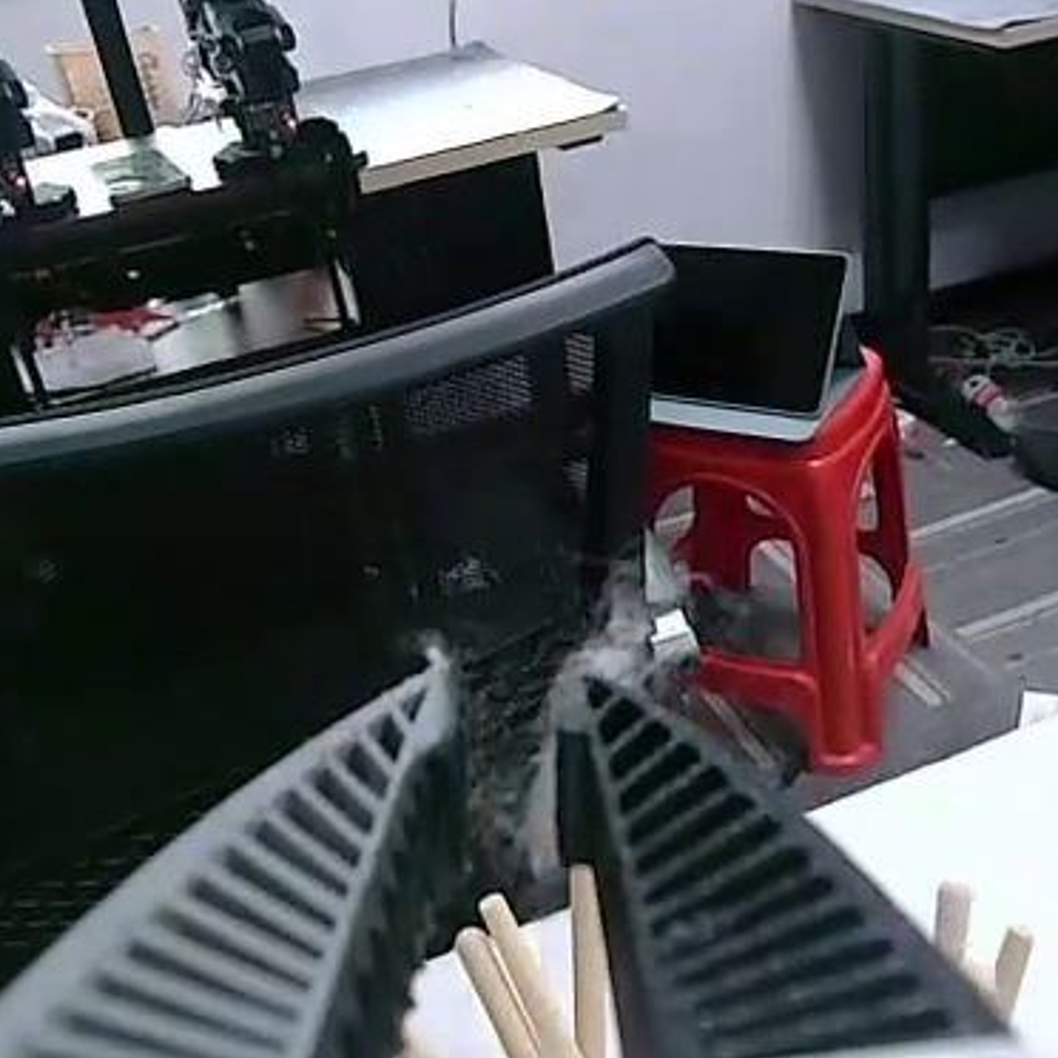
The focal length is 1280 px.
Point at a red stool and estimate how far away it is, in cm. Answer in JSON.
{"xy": [757, 490], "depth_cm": 139.4}
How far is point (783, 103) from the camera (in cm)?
220.7
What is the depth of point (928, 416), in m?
2.189
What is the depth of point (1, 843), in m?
0.652
